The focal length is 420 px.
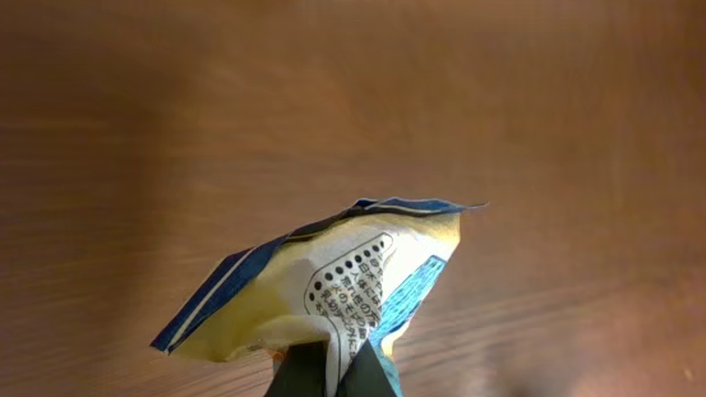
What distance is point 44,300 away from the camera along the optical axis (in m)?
0.21

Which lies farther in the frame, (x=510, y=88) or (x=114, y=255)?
(x=510, y=88)

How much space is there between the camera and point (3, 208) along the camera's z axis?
7.99 inches

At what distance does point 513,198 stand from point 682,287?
0.28m

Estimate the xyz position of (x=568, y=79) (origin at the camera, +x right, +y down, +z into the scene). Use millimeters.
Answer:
(215, -119, 419)

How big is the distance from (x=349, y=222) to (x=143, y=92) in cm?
19.7

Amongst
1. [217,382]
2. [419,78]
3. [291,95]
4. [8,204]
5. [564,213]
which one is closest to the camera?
[8,204]

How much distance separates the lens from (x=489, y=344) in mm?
348

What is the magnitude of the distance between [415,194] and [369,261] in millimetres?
235

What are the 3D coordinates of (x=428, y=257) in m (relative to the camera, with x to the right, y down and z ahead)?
(0.019, 0.015, 0.107)

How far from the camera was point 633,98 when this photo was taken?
471 millimetres

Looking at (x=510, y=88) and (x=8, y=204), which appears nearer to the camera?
(x=8, y=204)

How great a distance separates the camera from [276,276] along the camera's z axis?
8.9 cm

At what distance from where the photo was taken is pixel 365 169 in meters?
0.30

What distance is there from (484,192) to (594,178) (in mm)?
151

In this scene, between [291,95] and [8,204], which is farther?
[291,95]

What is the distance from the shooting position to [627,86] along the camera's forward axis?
466mm

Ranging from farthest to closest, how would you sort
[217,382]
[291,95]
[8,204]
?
1. [291,95]
2. [217,382]
3. [8,204]

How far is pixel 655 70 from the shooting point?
495 mm

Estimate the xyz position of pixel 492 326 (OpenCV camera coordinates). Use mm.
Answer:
(115, 106, 351)

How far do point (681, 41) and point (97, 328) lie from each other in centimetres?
68.3

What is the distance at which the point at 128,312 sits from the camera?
22.7 cm

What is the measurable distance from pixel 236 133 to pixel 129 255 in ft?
0.32
